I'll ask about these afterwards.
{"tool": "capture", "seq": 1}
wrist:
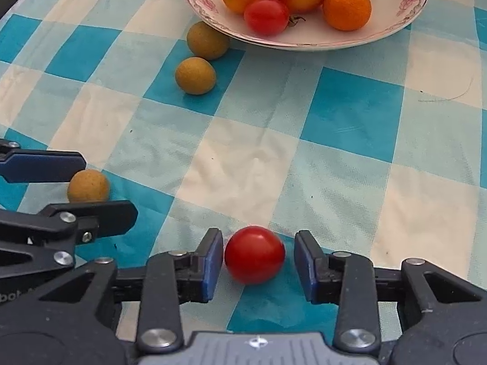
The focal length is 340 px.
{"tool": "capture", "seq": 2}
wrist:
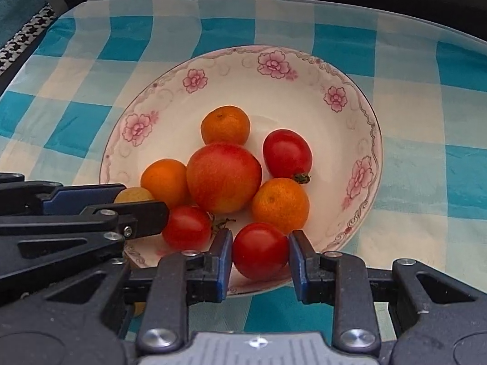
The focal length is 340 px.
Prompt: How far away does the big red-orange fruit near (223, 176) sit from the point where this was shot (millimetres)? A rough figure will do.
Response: About 188 millimetres from the camera.

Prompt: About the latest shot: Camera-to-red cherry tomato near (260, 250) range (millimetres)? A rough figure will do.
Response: I'd estimate 134 millimetres.

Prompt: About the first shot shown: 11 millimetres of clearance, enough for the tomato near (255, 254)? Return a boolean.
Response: False

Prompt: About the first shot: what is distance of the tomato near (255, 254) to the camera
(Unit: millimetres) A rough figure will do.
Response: Depth: 133 millimetres.

